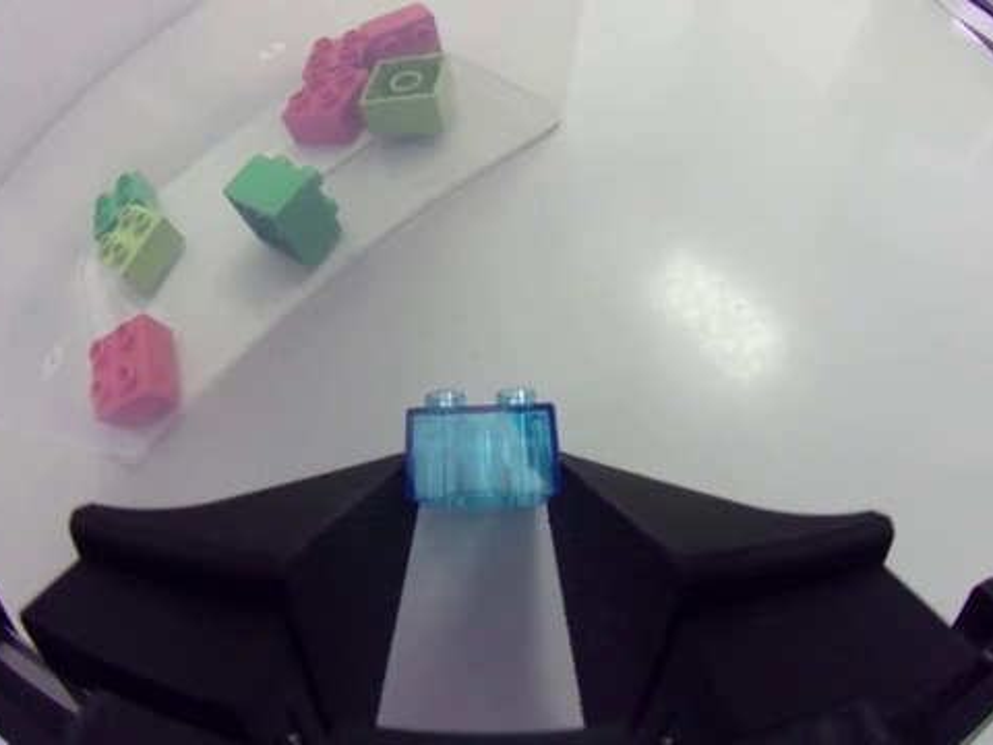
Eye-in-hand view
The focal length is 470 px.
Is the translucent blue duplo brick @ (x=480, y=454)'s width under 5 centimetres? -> Yes
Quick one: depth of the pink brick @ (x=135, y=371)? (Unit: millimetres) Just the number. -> 127
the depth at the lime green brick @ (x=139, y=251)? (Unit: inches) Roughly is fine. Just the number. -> 6
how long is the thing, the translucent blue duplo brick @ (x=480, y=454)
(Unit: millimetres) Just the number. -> 32
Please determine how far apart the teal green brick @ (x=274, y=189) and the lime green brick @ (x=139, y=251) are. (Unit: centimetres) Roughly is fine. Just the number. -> 8
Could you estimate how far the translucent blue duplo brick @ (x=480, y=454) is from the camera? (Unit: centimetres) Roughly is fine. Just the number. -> 10
